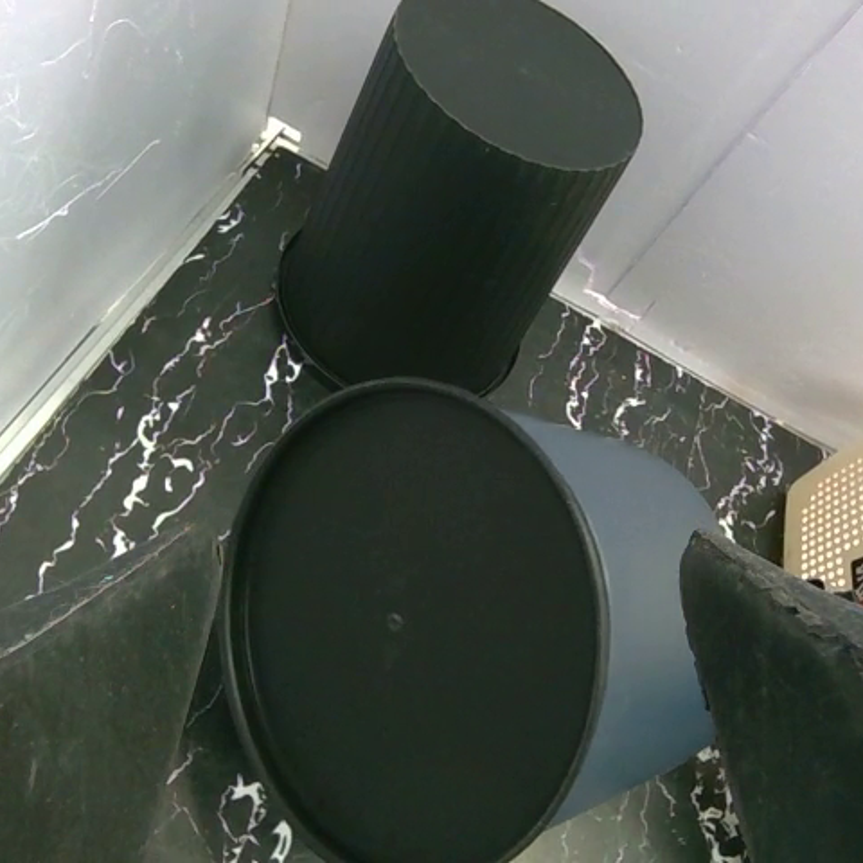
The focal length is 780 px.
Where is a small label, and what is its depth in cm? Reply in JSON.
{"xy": [860, 576], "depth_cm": 62.8}
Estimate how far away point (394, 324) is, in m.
0.603
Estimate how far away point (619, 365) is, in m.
0.811
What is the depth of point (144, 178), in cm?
58.0
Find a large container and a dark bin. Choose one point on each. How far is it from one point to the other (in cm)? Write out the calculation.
Large container: at (457, 660), depth ≈ 35.2 cm
Dark bin: at (489, 139), depth ≈ 46.5 cm
Difference across the image ≈ 28.1 cm
Depth difference = 46.5 − 35.2 = 11.3 cm
Straight-line distance = √(difference across the image² + depth difference²) = √(28.1² + 11.3²) = 30.3 cm
